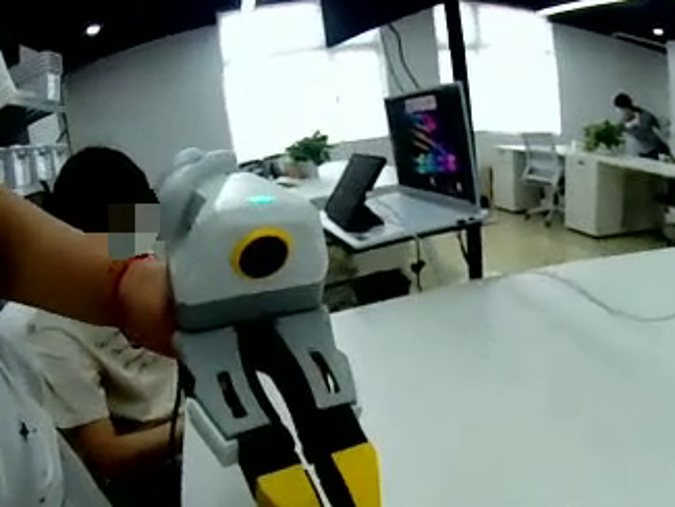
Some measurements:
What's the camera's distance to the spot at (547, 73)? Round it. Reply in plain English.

Seen from the camera, the spot at (547, 73) lies at a depth of 4.2 meters.

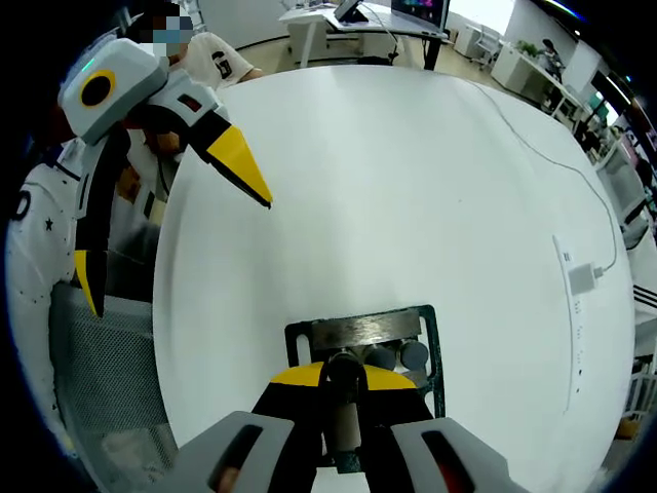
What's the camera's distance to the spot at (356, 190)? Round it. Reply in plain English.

Seen from the camera, the spot at (356, 190) lies at a depth of 0.2 meters.

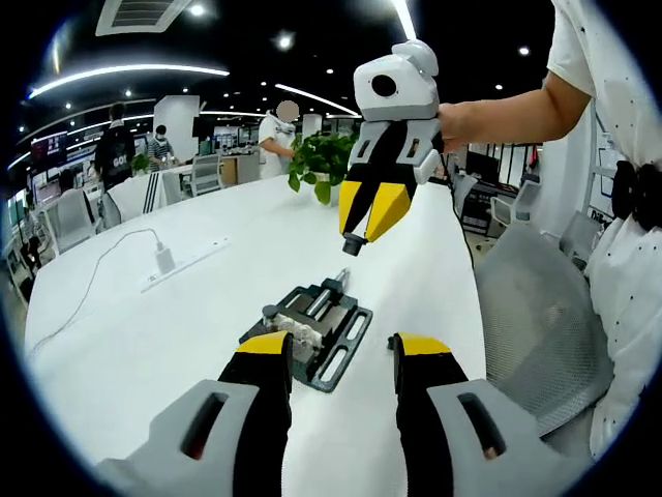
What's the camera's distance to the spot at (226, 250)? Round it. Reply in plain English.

Seen from the camera, the spot at (226, 250) lies at a depth of 0.5 meters.

